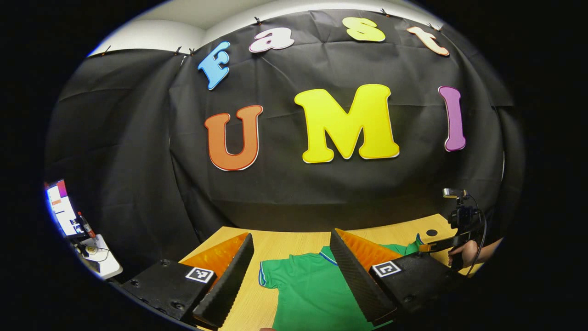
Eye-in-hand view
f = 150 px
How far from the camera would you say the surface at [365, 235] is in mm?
417
